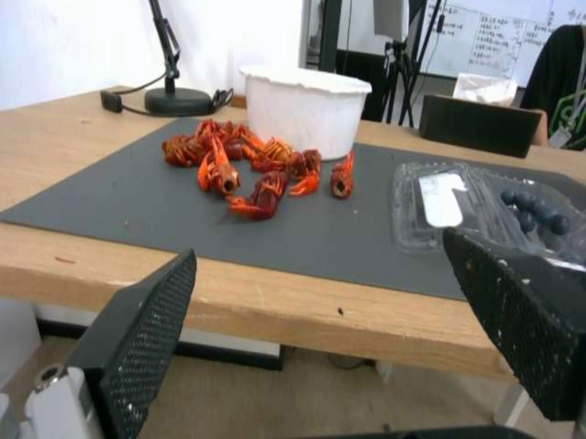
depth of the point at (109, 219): 29 centimeters
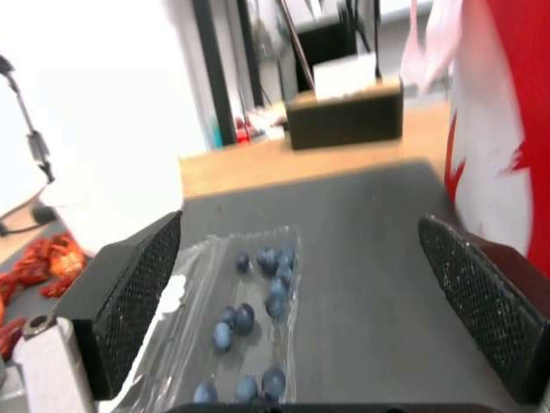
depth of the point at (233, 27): 116 centimeters
